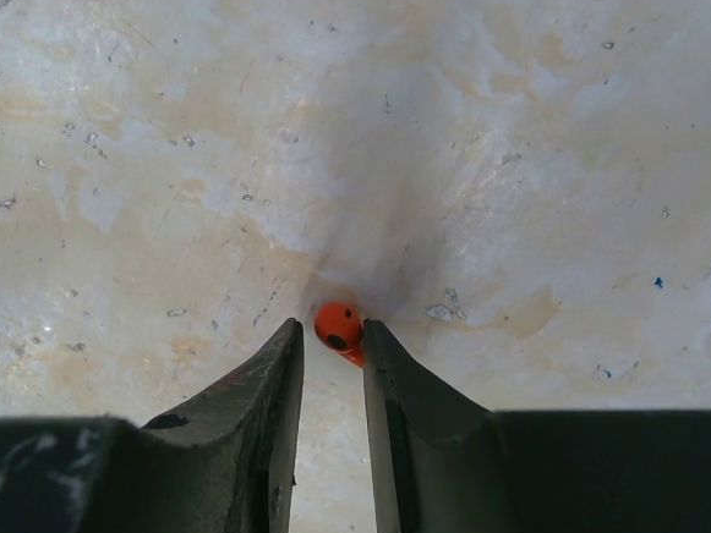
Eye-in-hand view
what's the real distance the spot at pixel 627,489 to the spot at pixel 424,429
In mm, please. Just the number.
36
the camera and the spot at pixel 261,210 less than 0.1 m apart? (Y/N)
N
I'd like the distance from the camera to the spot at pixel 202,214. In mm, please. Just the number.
141
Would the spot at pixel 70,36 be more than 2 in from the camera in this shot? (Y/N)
Y
